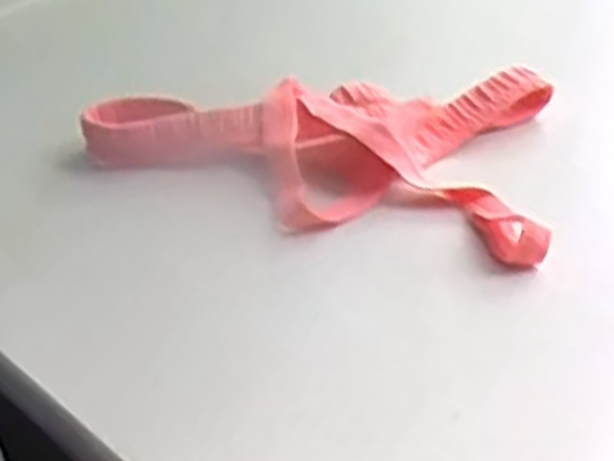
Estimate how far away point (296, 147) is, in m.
0.50
